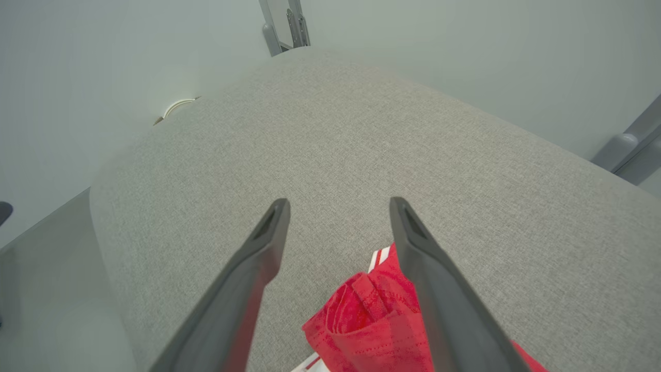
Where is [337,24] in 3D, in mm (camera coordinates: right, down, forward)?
(22, -493, 772)

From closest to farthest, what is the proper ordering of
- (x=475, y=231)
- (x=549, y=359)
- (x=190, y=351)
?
(x=190, y=351)
(x=549, y=359)
(x=475, y=231)

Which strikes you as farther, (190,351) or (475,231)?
(475,231)

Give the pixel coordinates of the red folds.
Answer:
(372, 309)

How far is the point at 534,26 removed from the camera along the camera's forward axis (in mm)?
431

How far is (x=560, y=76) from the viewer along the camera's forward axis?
0.447m

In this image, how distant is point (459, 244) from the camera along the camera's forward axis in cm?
22.5

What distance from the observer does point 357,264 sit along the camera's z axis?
8.96 inches

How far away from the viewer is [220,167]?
0.327 metres

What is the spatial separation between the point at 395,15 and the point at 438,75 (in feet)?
0.594

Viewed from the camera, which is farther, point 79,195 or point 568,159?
point 79,195

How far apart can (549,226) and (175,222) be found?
1.263 feet

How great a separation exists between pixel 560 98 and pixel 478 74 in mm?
162

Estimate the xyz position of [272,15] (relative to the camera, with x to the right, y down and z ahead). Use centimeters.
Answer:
(-20.8, -61.3, 90.2)

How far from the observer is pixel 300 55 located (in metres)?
0.468

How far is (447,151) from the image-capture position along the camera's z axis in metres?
0.288

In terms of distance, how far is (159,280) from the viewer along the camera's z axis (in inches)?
10.35

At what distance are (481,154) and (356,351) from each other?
24.0 cm
